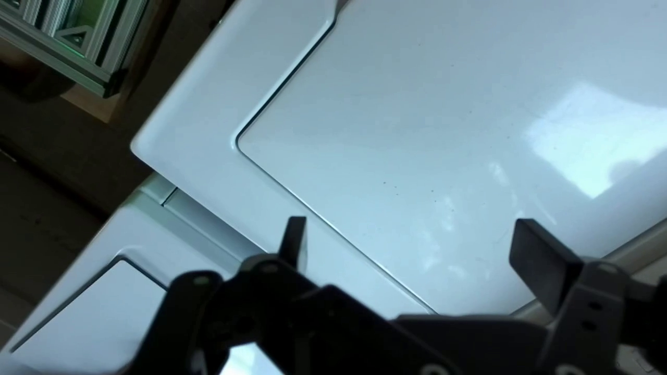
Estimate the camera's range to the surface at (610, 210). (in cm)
46.8 cm.
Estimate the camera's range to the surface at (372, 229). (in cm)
49.3 cm.
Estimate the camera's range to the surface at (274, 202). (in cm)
47.1 cm.
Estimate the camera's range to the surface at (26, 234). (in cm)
144.5 cm.
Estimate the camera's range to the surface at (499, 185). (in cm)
45.4 cm.
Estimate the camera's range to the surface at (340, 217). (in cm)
49.4 cm.
